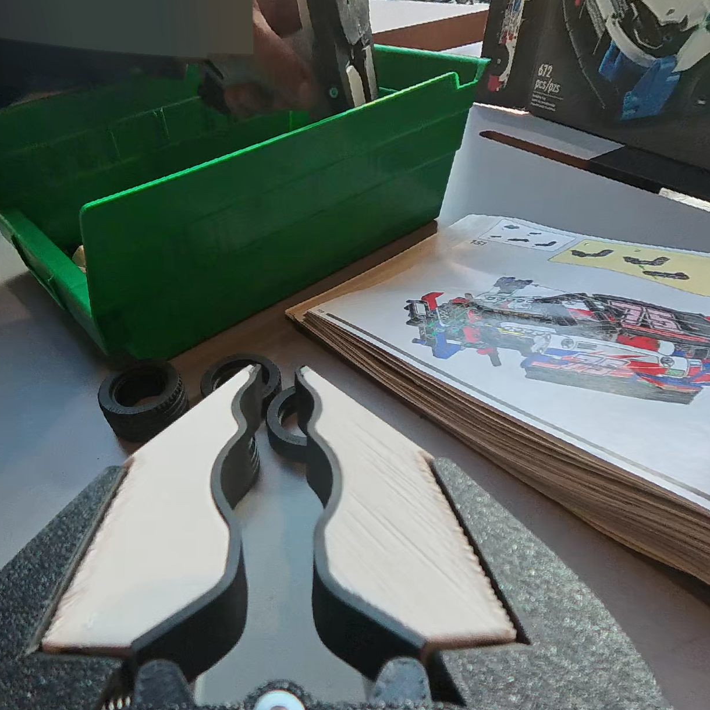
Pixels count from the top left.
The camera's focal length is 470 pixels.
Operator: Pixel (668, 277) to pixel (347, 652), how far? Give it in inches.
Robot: Best guess: 11.4 in.
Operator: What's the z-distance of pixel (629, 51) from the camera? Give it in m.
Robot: Its depth is about 0.495 m.
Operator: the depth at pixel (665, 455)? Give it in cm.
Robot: 18.3 cm, roughly.
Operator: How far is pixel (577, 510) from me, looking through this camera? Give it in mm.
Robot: Around 200 mm.
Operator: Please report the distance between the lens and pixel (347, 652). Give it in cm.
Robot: Pixel (347, 652) sits about 6.9 cm away.
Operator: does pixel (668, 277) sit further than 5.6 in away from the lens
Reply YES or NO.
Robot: YES
